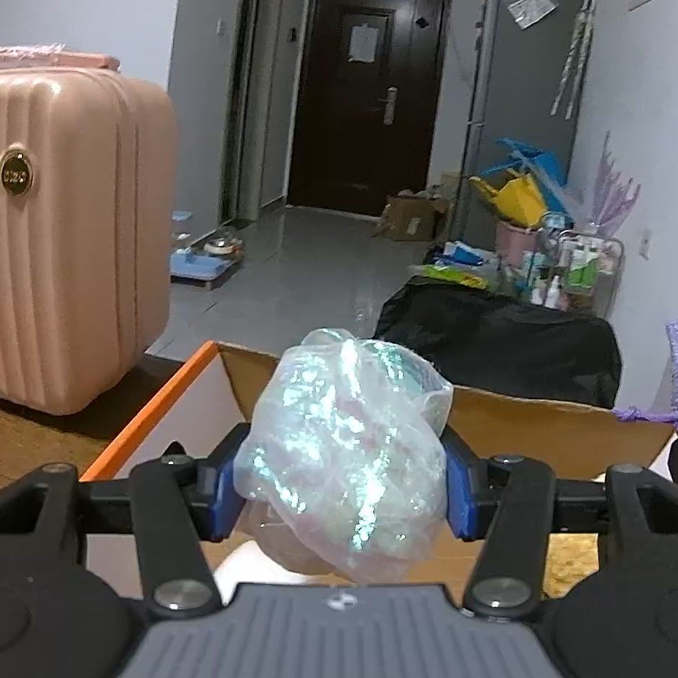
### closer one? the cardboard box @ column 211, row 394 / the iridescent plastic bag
The iridescent plastic bag, by the look of it.

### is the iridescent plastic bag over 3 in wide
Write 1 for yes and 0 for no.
0

